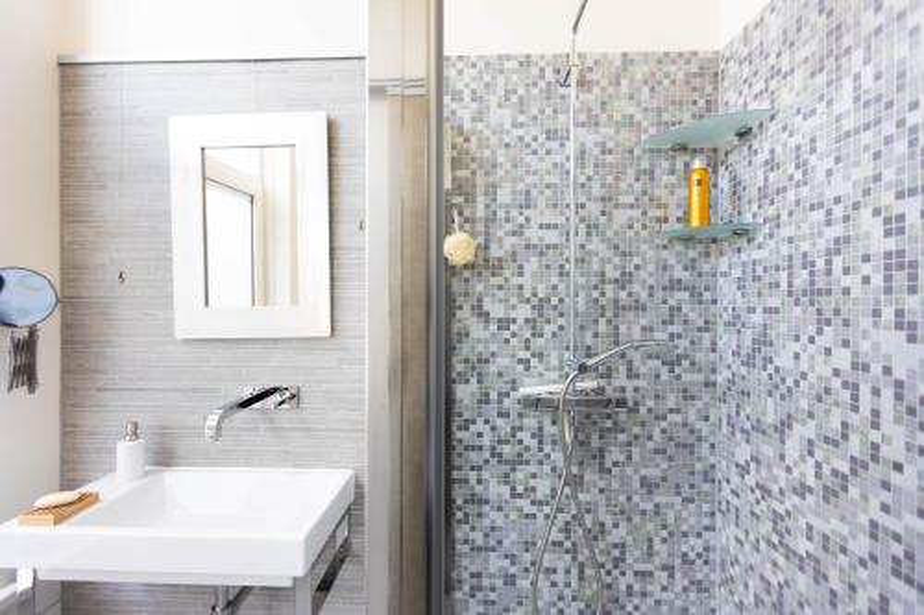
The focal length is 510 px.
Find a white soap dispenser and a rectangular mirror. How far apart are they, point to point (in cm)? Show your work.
White soap dispenser: at (130, 455), depth ≈ 147.7 cm
Rectangular mirror: at (250, 226), depth ≈ 151.9 cm
Difference in the image plane ≈ 74.7 cm
Depth difference = 151.9 - 147.7 = 4.2 cm
Distance = √(difference in the image plane² + depth difference²) = √(74.7² + 4.2²) = 74.8 cm
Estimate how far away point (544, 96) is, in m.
1.183
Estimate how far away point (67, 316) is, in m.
1.553
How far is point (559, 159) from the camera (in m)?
1.179
